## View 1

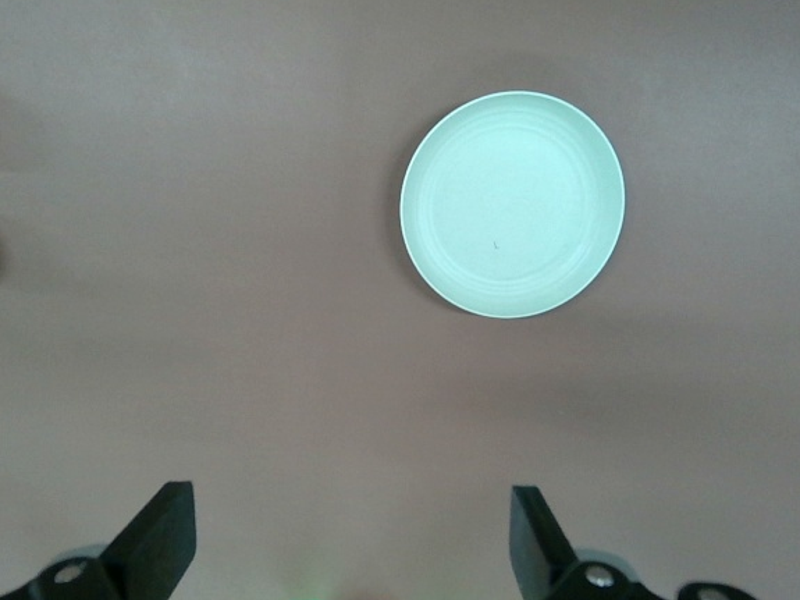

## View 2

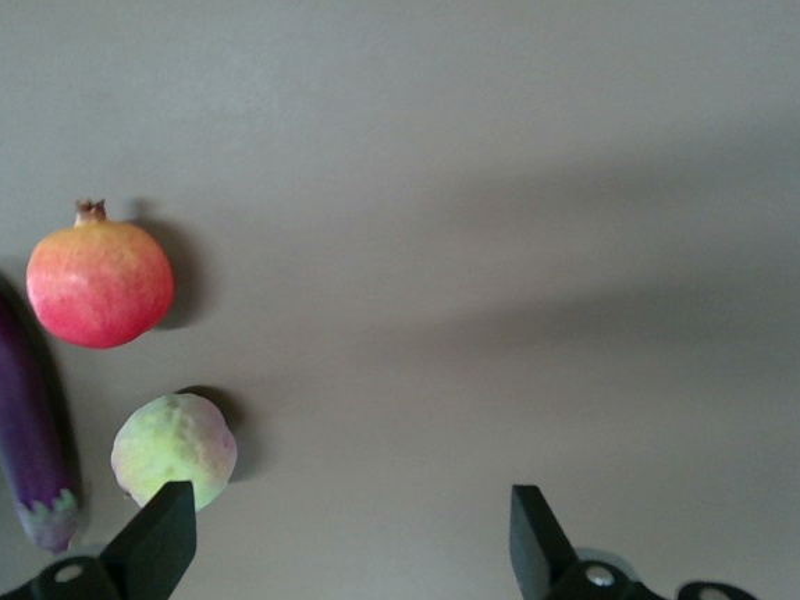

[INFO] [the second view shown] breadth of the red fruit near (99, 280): 7 cm.
